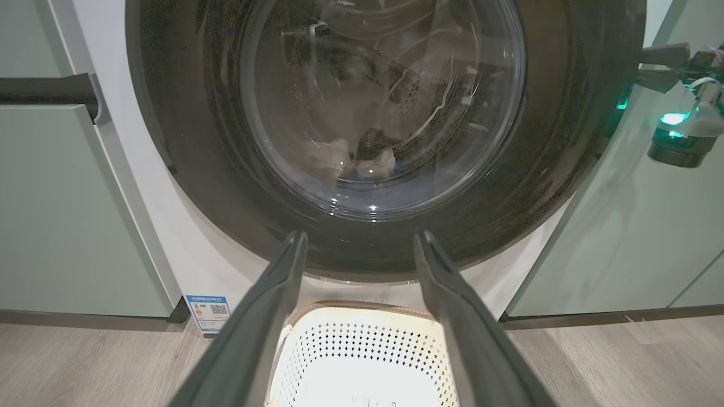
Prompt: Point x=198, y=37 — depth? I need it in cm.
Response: I'd say 25.5 centimetres.

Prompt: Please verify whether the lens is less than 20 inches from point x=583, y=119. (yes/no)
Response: yes

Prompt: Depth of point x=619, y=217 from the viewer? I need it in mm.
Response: I'd estimate 431 millimetres.

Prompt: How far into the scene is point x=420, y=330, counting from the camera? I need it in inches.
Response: Maybe 18.7 inches.

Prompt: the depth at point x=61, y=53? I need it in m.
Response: It's 0.275 metres away.

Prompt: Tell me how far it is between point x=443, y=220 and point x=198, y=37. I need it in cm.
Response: 34.4 centimetres

